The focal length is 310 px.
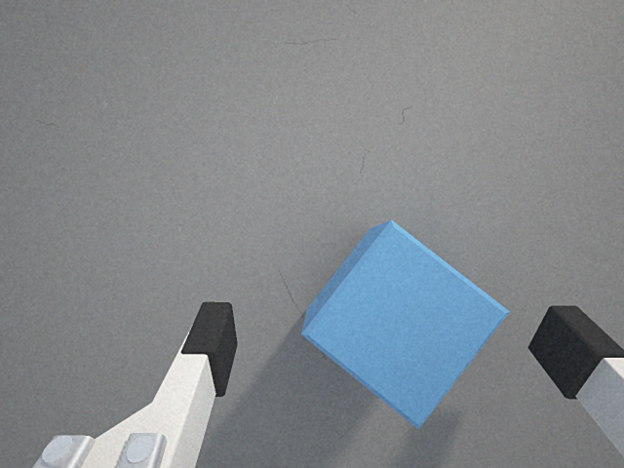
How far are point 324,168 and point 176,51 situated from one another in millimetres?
83

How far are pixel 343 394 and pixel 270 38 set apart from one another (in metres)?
0.155

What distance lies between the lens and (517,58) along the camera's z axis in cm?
13.2

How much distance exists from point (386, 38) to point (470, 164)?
6.5 cm

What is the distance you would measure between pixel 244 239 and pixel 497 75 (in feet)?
0.420

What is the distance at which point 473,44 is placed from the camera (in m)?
0.133

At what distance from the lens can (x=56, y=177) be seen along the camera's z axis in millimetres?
136

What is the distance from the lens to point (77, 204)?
0.443ft

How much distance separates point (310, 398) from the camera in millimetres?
129

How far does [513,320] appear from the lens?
12.7cm

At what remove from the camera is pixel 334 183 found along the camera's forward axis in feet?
0.433

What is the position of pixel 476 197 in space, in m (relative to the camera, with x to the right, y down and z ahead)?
(0.069, -0.015, 0.130)

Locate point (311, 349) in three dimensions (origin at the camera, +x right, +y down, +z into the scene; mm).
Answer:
(0, 48, 129)

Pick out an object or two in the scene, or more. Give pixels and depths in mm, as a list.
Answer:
- block [401, 321]: 87 mm

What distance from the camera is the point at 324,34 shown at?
0.443 ft
